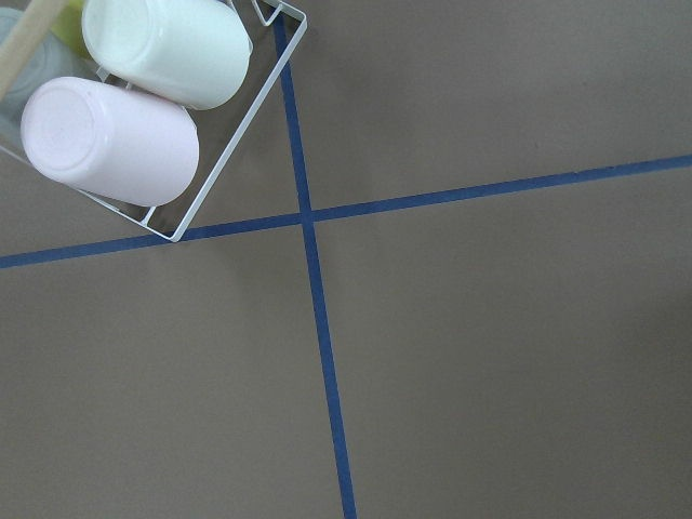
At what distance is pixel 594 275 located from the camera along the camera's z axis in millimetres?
423

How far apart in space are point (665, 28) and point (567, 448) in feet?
1.24

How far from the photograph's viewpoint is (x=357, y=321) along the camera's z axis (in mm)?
418

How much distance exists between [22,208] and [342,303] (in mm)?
284

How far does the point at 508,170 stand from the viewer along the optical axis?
0.43m

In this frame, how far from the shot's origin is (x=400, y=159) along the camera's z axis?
1.422ft

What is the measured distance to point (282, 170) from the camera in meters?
0.43

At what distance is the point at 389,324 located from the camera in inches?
16.45

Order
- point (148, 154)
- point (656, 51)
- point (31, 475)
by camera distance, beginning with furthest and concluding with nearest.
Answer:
1. point (656, 51)
2. point (31, 475)
3. point (148, 154)

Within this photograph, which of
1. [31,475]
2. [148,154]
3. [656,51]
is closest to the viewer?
[148,154]

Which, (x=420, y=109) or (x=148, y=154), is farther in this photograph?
(x=420, y=109)

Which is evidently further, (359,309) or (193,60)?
(359,309)

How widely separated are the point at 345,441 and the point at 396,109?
0.930 ft

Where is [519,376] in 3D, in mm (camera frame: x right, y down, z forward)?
(142, 94, 414)

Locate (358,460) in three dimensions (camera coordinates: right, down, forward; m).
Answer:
(0.010, 0.159, 0.406)

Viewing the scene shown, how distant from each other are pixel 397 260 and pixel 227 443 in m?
0.20

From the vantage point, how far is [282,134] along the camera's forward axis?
0.43m

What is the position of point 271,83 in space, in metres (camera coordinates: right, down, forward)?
(-0.065, -0.156, 0.438)

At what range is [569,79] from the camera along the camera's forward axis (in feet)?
1.45

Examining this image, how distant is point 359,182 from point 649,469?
1.097ft

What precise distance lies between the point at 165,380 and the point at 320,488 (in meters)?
0.15

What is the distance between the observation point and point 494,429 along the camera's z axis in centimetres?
40.9
